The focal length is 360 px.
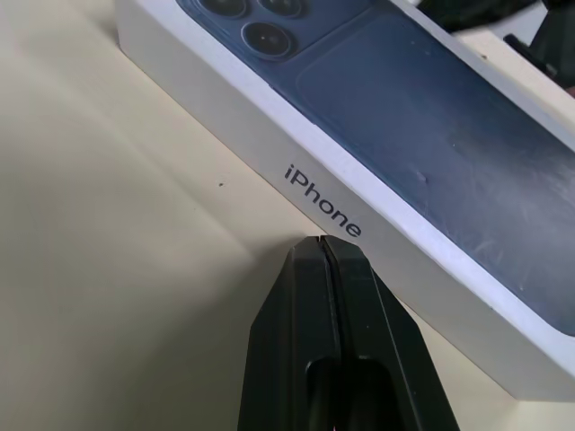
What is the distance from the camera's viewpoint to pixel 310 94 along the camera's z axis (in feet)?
0.327

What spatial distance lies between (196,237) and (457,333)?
0.076 m

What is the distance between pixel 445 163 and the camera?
103 mm

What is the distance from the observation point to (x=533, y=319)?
86 millimetres

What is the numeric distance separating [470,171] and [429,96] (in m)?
0.027

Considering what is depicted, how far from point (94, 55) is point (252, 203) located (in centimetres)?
7.1

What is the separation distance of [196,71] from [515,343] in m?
0.110

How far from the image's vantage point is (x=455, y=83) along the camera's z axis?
117mm

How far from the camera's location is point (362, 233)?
3.74 inches

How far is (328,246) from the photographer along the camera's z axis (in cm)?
8.2

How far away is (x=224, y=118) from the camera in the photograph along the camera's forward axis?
10.5 cm

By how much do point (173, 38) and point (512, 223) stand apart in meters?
0.106

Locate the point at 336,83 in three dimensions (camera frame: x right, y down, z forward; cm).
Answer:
(1.4, -4.0, 10.5)

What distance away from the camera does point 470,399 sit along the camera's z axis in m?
0.098

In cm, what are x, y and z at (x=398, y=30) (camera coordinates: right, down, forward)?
(3.8, -6.5, 12.2)

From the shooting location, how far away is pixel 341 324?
0.062 m

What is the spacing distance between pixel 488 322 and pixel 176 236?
0.272 feet

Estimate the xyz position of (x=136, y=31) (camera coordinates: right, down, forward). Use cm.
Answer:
(-4.5, -5.5, 10.4)
